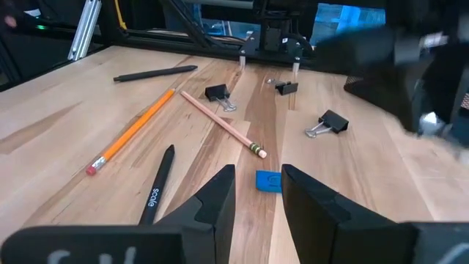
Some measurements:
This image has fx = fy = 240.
Is the blue eraser positioned to the left or right of the gripper in this frame?
That's right.
wrist cam: the blue eraser above or below the jaws' center line, how far
Around 63 mm down, I think.
how far away is the blue eraser from the camera in this shot
Close to 218 mm.
